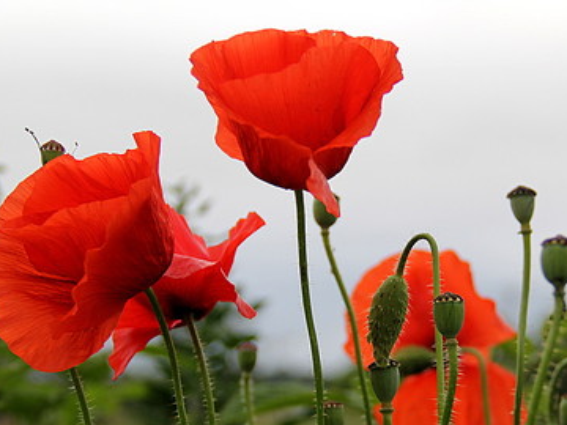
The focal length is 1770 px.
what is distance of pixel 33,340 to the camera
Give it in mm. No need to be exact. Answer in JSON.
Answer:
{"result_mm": 489}
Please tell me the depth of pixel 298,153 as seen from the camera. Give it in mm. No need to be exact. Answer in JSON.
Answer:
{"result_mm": 461}
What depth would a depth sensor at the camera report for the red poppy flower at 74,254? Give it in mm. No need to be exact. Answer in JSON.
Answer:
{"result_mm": 478}
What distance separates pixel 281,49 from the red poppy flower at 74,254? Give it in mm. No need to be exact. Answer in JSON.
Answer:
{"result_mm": 79}
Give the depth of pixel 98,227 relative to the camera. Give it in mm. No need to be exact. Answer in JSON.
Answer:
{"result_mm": 470}
